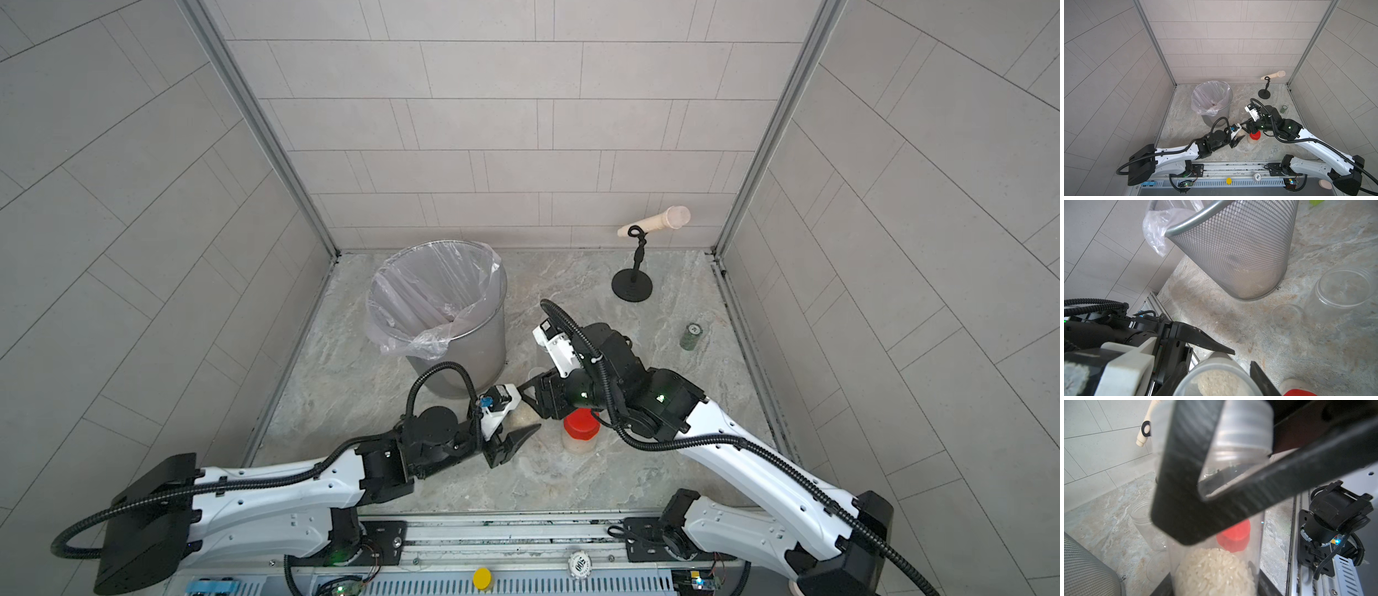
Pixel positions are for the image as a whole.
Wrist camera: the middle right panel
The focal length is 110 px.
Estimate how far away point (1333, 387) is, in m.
0.22
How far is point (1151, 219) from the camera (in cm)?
15.2
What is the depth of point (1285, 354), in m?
0.27
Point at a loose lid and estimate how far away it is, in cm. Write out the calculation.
Location: (1286, 316)
Edges: (1288, 304), (1288, 329)
Apparent size = 329 − 304 = 25 px
True size ≈ 6.4 cm
Distance from the camera = focal length × true size / apparent size = 110 × 6.4 / 25 = 28.2 cm
